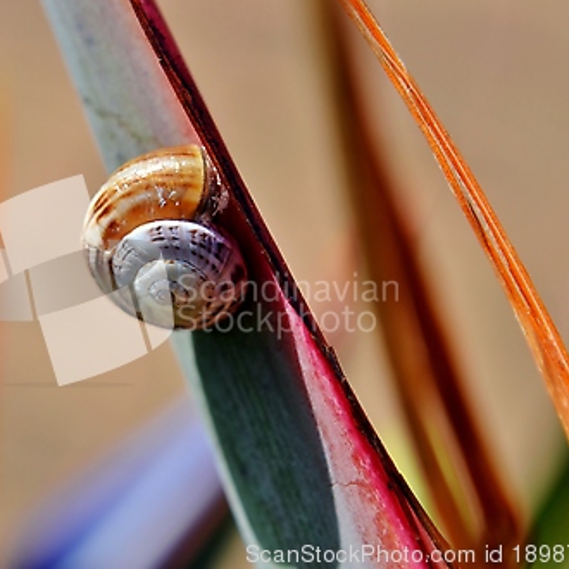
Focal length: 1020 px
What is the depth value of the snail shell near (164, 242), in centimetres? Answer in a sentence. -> In this image, the depth of the snail shell near (164, 242) is roughly 9.0cm.
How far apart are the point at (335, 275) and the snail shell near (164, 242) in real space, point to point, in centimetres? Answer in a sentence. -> Measured in 3D, the distance from the point at (335, 275) to the snail shell near (164, 242) is 4.2cm.
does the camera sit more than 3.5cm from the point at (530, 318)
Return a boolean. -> True
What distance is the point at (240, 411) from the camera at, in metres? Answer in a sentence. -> The camera is separated from the point at (240, 411) by 0.090m.
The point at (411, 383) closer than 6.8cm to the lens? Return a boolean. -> False
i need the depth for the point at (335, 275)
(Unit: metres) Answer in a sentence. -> The point at (335, 275) appears at a camera distance of 0.127m.
